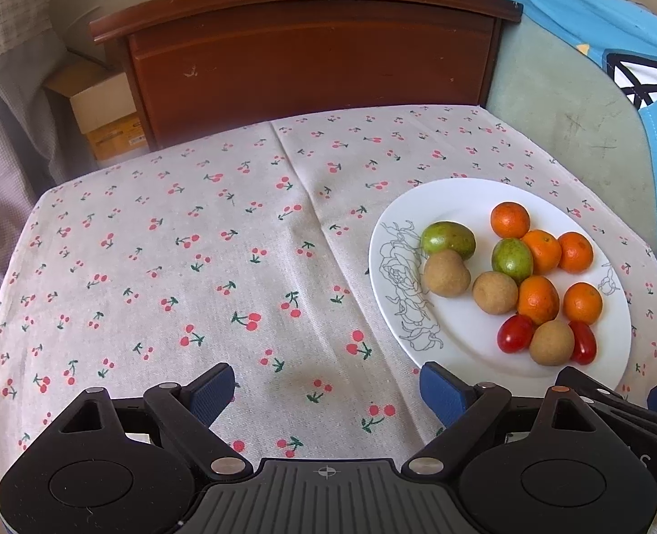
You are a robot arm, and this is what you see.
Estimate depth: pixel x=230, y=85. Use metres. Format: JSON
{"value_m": 0.323}

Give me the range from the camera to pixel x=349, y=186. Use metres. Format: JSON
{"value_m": 0.272}

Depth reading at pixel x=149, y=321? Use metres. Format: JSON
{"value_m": 0.193}

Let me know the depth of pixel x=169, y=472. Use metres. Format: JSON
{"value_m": 0.053}

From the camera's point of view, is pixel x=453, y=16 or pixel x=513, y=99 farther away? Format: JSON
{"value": "pixel x=513, y=99"}

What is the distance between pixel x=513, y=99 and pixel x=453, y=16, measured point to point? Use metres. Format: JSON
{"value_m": 0.138}

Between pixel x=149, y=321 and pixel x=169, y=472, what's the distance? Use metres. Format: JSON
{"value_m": 0.163}

